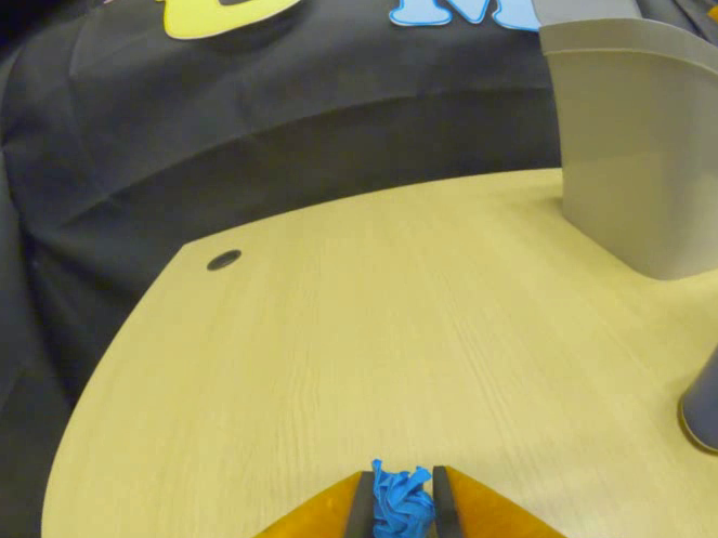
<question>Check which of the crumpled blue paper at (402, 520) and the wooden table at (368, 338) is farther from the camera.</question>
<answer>the wooden table</answer>
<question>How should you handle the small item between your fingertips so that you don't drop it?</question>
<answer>Keep a gentle, steady grip</answer>
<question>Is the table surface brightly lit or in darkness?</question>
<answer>The table surface is brightly lit.</answer>
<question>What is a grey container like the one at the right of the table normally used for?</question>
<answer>Holding rubbish or other items</answer>
